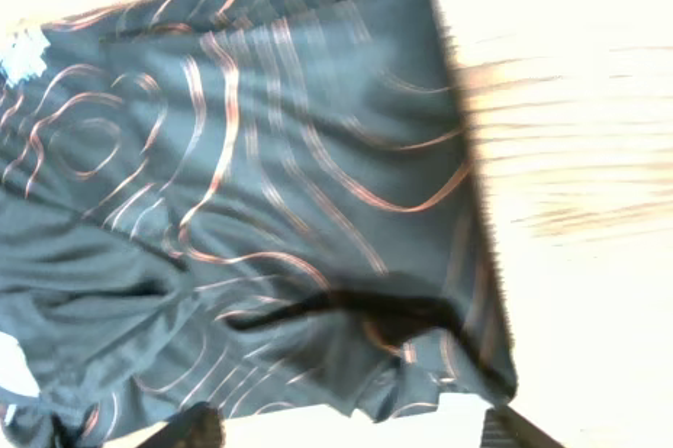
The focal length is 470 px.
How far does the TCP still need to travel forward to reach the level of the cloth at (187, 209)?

~5.5 inches

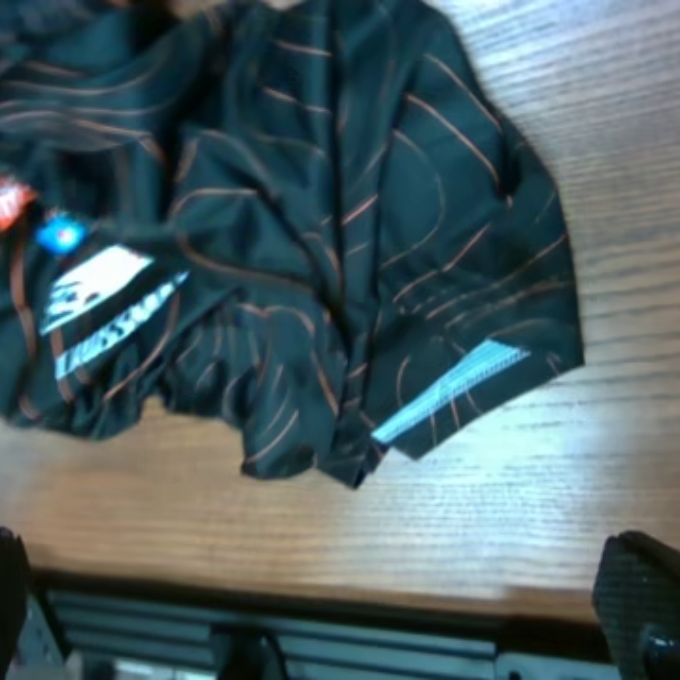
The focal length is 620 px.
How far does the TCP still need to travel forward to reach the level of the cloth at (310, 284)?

~7.1 inches

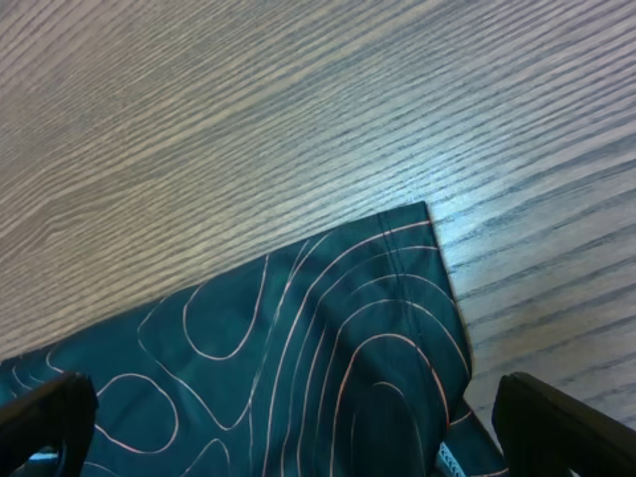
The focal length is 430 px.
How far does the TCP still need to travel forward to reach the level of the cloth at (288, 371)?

~3.3 inches

